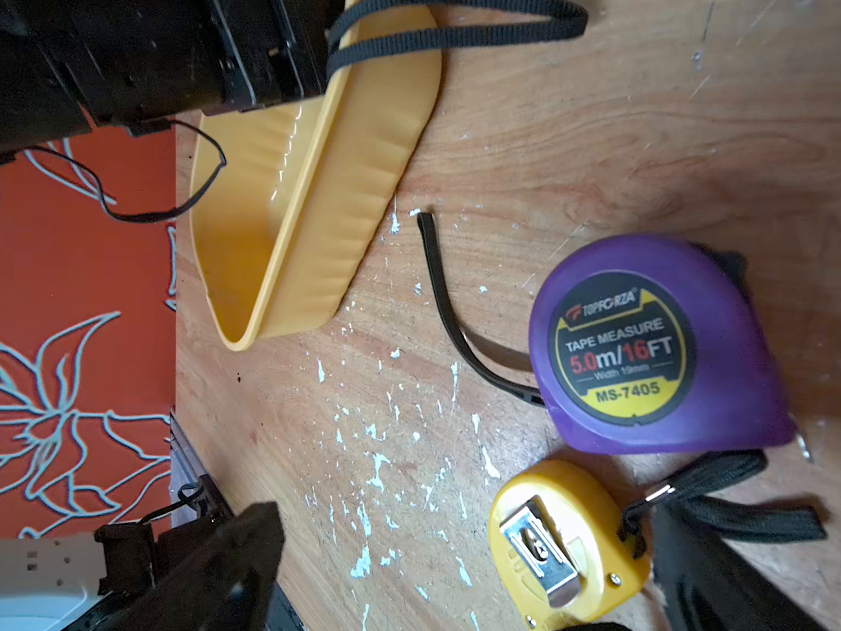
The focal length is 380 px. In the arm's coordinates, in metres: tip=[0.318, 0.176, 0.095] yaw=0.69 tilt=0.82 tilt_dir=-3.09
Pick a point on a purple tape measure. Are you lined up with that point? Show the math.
Purple tape measure: pixel (645, 343)
Spot straight below the gripper: (603, 441)
Gap right in the picture ≈ 0.027 m
Gap up in the picture ≈ 0.042 m
Picture right, in the arm's axes = (cos(yaw), sin(yaw)) = (cos(0.69), sin(0.69)) = (0.771, 0.637)
Picture up, in the arm's axes = (-sin(yaw), cos(yaw)) = (-0.637, 0.771)
Move = gap right · picture right + gap up · picture up = 0.027 · (0.771, 0.637) + 0.042 · (-0.637, 0.771) = (-0.006, 0.050) m
New position = tip + move = (0.318, 0.176) + (-0.006, 0.050) = (0.312, 0.226) m
Length of the move = √((-0.006)² + 0.050²) = 0.050 m
Lined up (within 0.02 m)? 0.050 ≥ 0.02, so no
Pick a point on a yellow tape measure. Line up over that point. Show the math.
Yellow tape measure: pixel (563, 544)
Spot straight below the gripper: (603, 441)
Gap right in the picture ≈ -0.006 m
Gap up in the picture ≈ -0.033 m
Picture right, in the arm's axes = (cos(yaw), sin(yaw)) = (cos(0.69), sin(0.69)) = (0.771, 0.637)
Picture up, in the arm's axes = (-sin(yaw), cos(yaw)) = (-0.637, 0.771)
Move = gap right · picture right + gap up · picture up = -0.006 · (0.771, 0.637) + (-0.033) · (-0.637, 0.771) = (0.016, -0.029) m
New position = tip + move = (0.318, 0.176) + (0.016, -0.029) = (0.334, 0.147) m
Length of the move = √(0.016² + (-0.029)²) = 0.033 m
Lined up before moving (within 0.02 m)? 0.033 ≥ 0.02, so no
